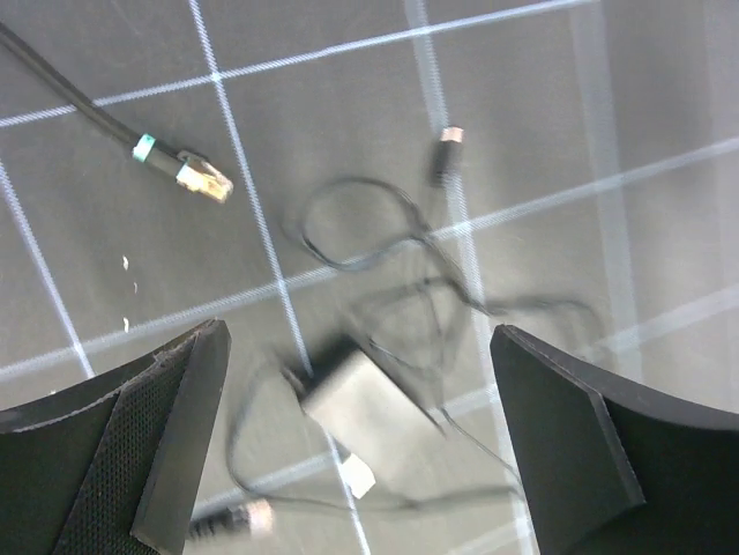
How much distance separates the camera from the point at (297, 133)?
0.232 m or so.
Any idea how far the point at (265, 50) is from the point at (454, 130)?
My estimate is 0.107 m.
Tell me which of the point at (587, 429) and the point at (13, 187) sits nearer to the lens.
I'd say the point at (587, 429).
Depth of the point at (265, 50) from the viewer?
The point at (265, 50) sits about 0.221 m away.
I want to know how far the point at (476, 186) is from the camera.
Roughly 0.262 m.
